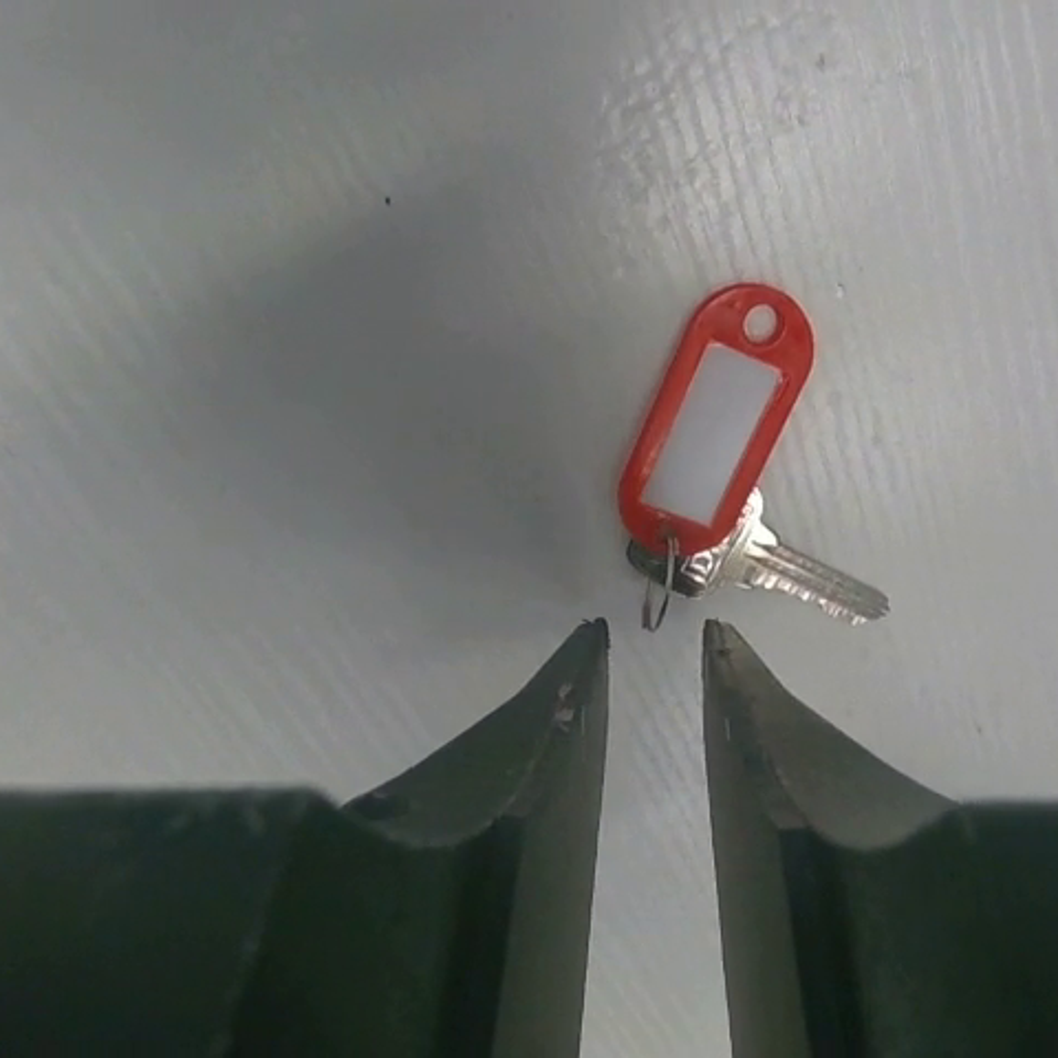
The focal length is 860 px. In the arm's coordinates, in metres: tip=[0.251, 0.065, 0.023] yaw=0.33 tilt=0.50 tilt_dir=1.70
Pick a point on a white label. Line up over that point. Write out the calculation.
White label: at (730, 395)
Spot straight below the gripper: (647, 610)
Error right in the picture ≈ 0.015 m
Error up in the picture ≈ 0.040 m
Picture right, in the arm's axes = (cos(yaw), sin(yaw)) = (cos(0.33), sin(0.33)) = (0.946, 0.324)
Picture up, in the arm's axes = (-sin(yaw), cos(yaw)) = (-0.324, 0.946)
Move = error right · picture right + error up · picture up = 0.015 · (0.946, 0.324) + 0.040 · (-0.324, 0.946) = (0.001, 0.043) m
Goal = tip + move = (0.251, 0.065) + (0.001, 0.043) = (0.252, 0.108) m
Distance to move = √(0.001² + 0.043²) = 0.043 m
Lined up already (within 0.02 m)? 0.043 ≥ 0.02, so no
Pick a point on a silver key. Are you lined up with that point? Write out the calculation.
Silver key: at (750, 560)
Spot straight below the gripper: (647, 610)
Error right in the picture ≈ 0.019 m
Error up in the picture ≈ 0.009 m
Picture right, in the arm's axes = (cos(yaw), sin(yaw)) = (cos(0.33), sin(0.33)) = (0.946, 0.324)
Picture up, in the arm's axes = (-sin(yaw), cos(yaw)) = (-0.324, 0.946)
Move = error right · picture right + error up · picture up = 0.019 · (0.946, 0.324) + 0.009 · (-0.324, 0.946) = (0.015, 0.015) m
Goal = tip + move = (0.251, 0.065) + (0.015, 0.015) = (0.266, 0.080) m
Distance to move = √(0.015² + 0.015²) = 0.021 m
Lined up (within 0.02 m)? 0.021 ≥ 0.02, so no
